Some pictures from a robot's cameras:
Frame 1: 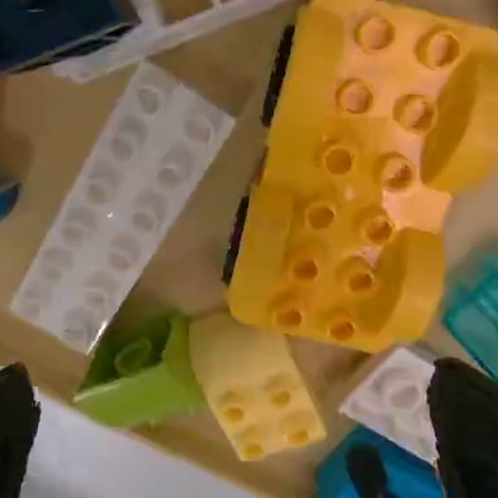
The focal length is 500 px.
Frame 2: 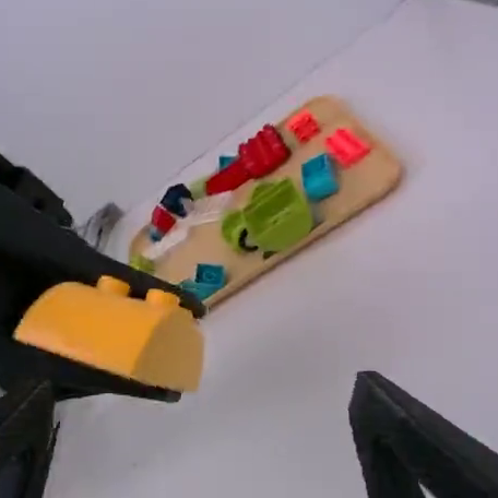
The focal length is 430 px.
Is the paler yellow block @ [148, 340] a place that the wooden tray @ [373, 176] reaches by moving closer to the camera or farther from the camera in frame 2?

closer

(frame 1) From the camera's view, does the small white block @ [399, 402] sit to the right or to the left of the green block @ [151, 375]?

right

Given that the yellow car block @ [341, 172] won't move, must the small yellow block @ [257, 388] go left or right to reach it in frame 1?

right

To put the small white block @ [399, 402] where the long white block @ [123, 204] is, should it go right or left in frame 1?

left

